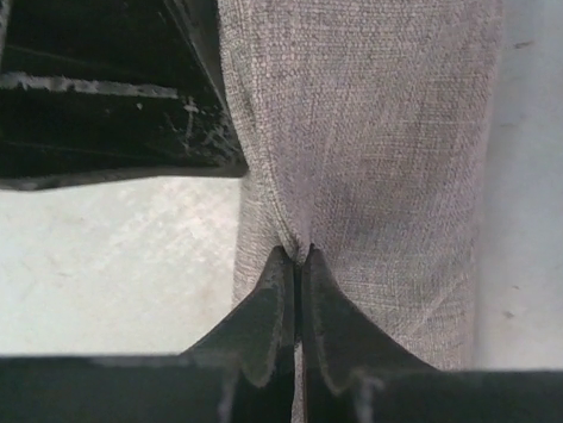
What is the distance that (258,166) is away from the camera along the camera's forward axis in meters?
0.139

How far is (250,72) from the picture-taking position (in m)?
0.129

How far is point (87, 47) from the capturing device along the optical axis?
10.8cm

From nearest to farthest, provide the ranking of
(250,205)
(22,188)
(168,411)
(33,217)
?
(168,411) < (22,188) < (250,205) < (33,217)

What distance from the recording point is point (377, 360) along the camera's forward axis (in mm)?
77

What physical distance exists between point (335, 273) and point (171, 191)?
0.206 feet

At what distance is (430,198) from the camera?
0.487 ft

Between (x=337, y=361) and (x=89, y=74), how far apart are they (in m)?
0.080

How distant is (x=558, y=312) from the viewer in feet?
0.589

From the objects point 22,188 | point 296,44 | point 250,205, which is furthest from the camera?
point 250,205

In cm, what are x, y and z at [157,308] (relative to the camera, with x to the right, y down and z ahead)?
(-4.5, 3.6, 19.3)

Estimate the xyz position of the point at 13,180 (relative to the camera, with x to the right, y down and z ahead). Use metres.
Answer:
(-0.055, -0.006, 0.107)

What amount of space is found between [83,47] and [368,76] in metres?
0.070

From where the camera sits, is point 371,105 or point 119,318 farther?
point 119,318

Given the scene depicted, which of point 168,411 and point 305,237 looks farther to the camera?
point 305,237

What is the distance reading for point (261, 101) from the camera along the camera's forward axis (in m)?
0.131

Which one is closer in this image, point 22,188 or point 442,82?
point 22,188

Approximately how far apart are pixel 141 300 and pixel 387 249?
0.310 ft

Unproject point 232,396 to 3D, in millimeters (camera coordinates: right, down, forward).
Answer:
(-3, 13, 35)

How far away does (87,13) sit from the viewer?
105 millimetres

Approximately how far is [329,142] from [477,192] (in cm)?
5.0

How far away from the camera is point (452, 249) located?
15.5 cm

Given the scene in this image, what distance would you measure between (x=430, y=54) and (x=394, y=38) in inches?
0.43
